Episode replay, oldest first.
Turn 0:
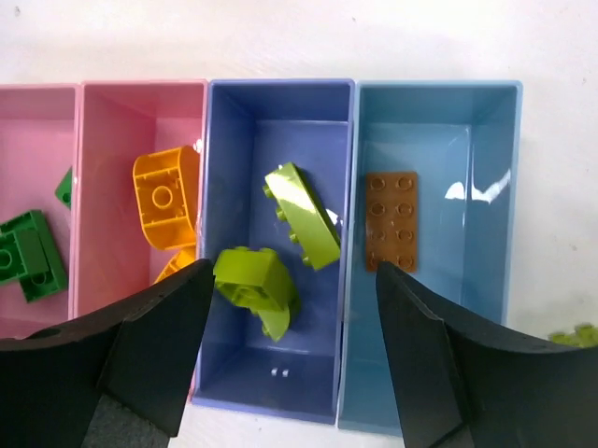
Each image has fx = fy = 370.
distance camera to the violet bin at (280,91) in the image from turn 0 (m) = 0.19
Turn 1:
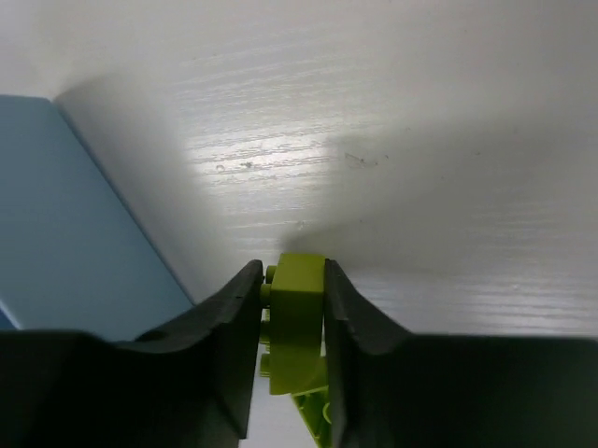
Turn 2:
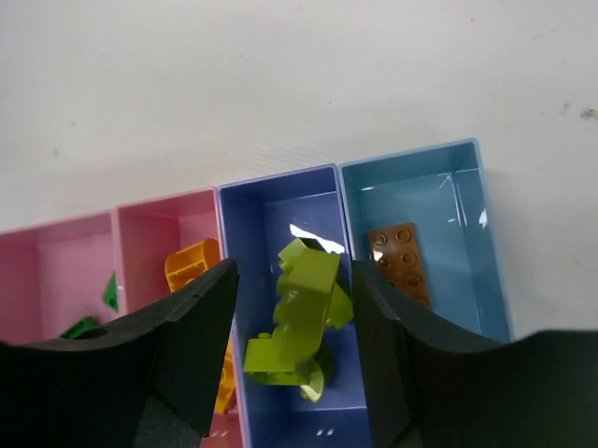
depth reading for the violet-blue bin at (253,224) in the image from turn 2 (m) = 0.26
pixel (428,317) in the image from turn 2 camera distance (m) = 0.08
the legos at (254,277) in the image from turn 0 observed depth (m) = 0.19
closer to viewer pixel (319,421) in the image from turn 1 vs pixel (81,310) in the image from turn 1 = pixel (81,310) in the image from turn 1
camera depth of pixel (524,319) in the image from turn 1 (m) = 0.15
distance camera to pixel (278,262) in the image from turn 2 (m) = 0.27
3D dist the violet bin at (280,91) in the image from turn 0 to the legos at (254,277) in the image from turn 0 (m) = 0.10
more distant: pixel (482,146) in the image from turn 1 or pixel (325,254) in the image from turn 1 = pixel (325,254) in the image from turn 1
